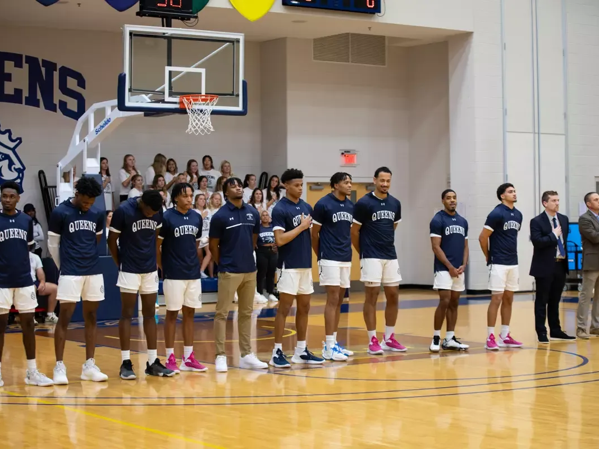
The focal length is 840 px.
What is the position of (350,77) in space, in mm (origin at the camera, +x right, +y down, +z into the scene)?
(1190, -3433, 19526)

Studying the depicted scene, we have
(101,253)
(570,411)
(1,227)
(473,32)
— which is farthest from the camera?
(473,32)

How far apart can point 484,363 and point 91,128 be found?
8.26 m

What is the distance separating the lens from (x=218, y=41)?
1219cm

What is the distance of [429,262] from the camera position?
19813mm

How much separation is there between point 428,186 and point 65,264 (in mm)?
12929

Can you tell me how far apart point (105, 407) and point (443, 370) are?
3480 millimetres

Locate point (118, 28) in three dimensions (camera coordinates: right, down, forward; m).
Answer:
(-3.74, -4.04, 17.30)

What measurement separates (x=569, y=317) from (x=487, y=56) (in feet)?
23.7

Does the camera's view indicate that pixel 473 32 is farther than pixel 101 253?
Yes

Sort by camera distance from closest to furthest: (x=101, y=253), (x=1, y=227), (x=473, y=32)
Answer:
(x=1, y=227) → (x=101, y=253) → (x=473, y=32)

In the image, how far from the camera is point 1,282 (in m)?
8.04

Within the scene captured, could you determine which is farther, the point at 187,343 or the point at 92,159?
the point at 92,159

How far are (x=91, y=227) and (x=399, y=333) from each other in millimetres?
5070

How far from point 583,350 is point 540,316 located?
85 centimetres

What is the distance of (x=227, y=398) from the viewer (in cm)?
725

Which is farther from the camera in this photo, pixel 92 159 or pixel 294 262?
pixel 92 159

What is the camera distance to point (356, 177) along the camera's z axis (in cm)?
1959

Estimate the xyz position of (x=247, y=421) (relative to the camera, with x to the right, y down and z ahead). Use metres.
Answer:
(-0.39, 1.50, 6.37)

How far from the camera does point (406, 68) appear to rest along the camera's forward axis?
20.3m

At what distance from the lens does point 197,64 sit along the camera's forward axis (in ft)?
38.8

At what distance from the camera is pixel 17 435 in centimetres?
600

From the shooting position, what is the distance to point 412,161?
20205mm
